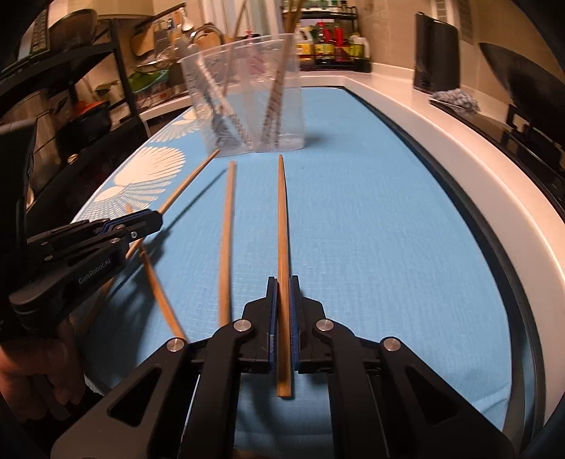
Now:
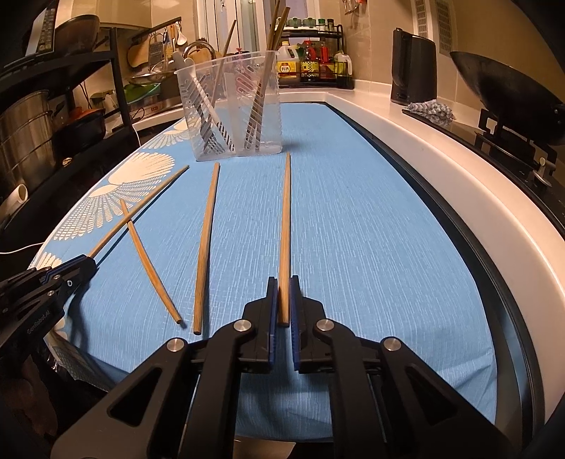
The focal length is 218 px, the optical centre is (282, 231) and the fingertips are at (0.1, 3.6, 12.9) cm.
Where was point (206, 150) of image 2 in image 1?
[219, 146]
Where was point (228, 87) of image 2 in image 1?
[241, 75]
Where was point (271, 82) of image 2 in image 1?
[291, 68]
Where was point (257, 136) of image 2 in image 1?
[276, 129]
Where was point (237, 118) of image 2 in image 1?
[253, 110]
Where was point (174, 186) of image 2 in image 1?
[187, 192]
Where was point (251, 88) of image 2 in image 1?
[268, 75]
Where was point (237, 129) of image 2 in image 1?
[253, 121]
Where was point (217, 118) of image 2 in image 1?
[230, 110]
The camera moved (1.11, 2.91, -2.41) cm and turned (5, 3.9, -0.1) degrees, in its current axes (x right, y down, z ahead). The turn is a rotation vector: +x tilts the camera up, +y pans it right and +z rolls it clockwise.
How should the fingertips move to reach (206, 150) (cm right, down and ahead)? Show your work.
In image 1: (219, 146)
Lens distortion: small
Without the rotation = (219, 146) rotated by (-5, -3.9, 0.1) degrees = (205, 166)
Shift in y = 166 - 150 = 16 px
Pixels from centre = 166 - 231 = -65 px
Depth = (focal length × move down - pixels from centre × move ahead) / shift = (218 × 2.91 - (-65) × (-2.41)) / 16 = (634.38 - 156.65) / 16 = 477.73 / 16 = 29.9 cm
Right of the camera ≈ -11.5 cm
Down from the camera ≈ -12.2 cm
From the fingertips = (right, down, depth) - fingertips = (-11.5, -12.2, 29.9) - (0.1, 3.6, 12.9) = (-11.6, -15.8, 17.0) cm
Between the fingers? no
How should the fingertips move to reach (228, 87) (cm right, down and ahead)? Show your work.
In image 1: (241, 75)
Lens distortion: large, but it mostly cancels out here
Without the rotation = (241, 75) rotated by (-5, -3.9, 0.1) degrees = (228, 100)
Shift in y = 100 - 87 = 13 px
Pixels from centre = 100 - 231 = -131 px
Depth = (focal length × move down - pixels from centre × move ahead) / shift = (218 × 2.91 - (-131) × (-2.41)) / 13 = (634.38 - 315.71) / 13 = 318.67 / 13 = 24.5 cm
Right of the camera ≈ -7.4 cm
Down from the camera ≈ -19.8 cm
From the fingertips = (right, down, depth) - fingertips = (-7.4, -19.8, 24.5) - (0.1, 3.6, 12.9) = (-7.5, -23.4, 11.6) cm
Between the fingers? no
